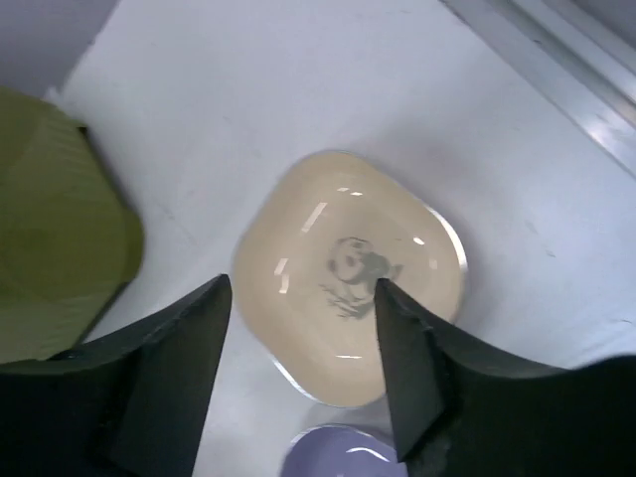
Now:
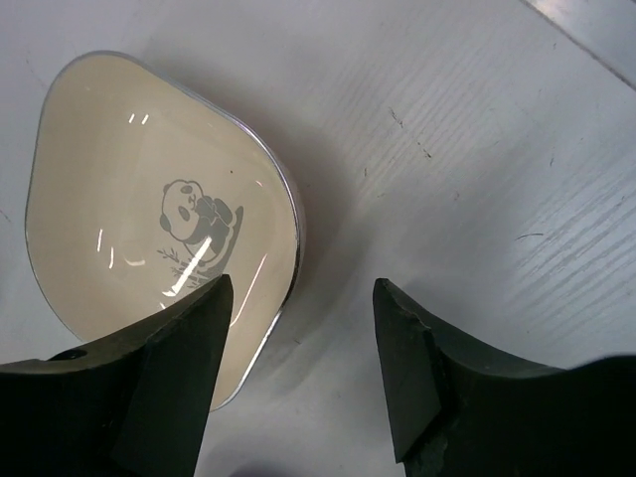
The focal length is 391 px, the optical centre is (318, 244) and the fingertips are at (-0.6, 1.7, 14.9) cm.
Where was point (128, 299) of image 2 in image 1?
[284, 315]
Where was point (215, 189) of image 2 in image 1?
[382, 249]
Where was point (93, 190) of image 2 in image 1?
[289, 232]
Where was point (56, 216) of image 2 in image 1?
[258, 244]
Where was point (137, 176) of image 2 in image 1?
[321, 229]
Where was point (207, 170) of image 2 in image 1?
[379, 235]
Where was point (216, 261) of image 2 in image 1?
[368, 300]
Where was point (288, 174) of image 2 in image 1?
[459, 242]
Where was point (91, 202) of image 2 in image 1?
[284, 240]
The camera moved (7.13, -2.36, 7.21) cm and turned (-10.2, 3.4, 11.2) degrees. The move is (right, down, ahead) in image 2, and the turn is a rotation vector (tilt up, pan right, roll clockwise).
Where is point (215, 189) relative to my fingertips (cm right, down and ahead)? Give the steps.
Same point in image 1: (382, 249)
Lens distortion: small
With the camera's turn undone = (382, 249) rotated by (10.2, -3.4, -11.2) degrees = (352, 169)
Parallax in x = 352 - 215 = 137 px
Pixels from centre = 352 - 318 = 34 px
Depth = (focal length * move right - pixels from centre * move ahead) / parallax = (391 * 7.13 - 34 * 7.21) / 137 = (2787.83 - 245.14) / 137 = 2542.69 / 137 = 18.6 cm
Right of the camera = (x - centre x) * depth / focal length = (215 - 318) * 18.6 / 391 = -4.9 cm
Down from the camera = (y - centre y) * depth / focal length = (189 - 244) * 18.6 / 391 = -2.6 cm
Offset = (right, down, depth) - fingertips = (-4.9, -2.6, 18.6) - (-0.6, 1.7, 14.9) = (-4.3, -4.3, 3.7) cm
Between the fingers? no
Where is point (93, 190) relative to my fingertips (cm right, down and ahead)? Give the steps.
Same point in image 1: (289, 232)
Lens distortion: small
With the camera's turn undone = (289, 232) rotated by (10.2, -3.4, -11.2) degrees = (256, 170)
Parallax in x = 256 - 93 = 163 px
Pixels from centre = 256 - 318 = -62 px
Depth = (focal length * move right - pixels from centre * move ahead) / parallax = (391 * 7.13 - (-62) * 7.21) / 163 = (2787.83 - (-447.02)) / 163 = 3234.85 / 163 = 19.8 cm
Right of the camera: about -11.5 cm
Down from the camera: about -2.8 cm
Offset = (right, down, depth) - fingertips = (-11.5, -2.8, 19.8) - (-0.6, 1.7, 14.9) = (-10.9, -4.5, 4.9) cm
Between the fingers? no
